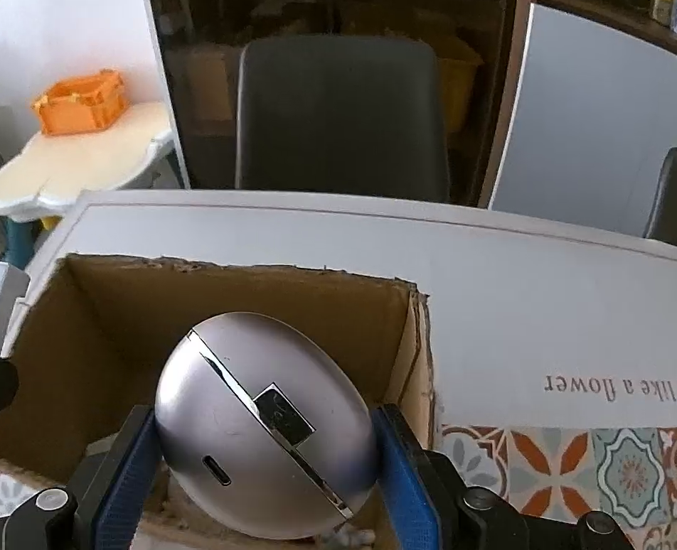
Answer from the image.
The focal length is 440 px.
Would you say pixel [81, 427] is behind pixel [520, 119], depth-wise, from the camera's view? No.
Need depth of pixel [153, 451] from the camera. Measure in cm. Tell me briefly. 10.0 centimetres from the camera.
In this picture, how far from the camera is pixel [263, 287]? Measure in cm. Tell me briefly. 25.4 centimetres.
